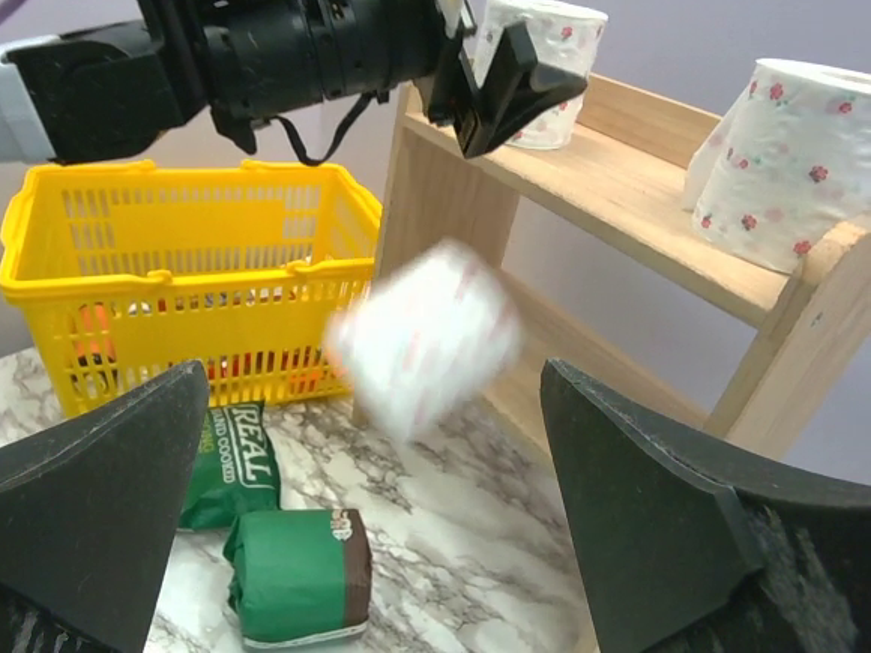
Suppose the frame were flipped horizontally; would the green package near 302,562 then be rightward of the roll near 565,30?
Yes
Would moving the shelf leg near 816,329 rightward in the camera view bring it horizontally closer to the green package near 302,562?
No
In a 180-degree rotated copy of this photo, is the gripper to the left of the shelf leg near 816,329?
No
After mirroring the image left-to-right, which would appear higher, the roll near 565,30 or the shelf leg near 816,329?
The roll
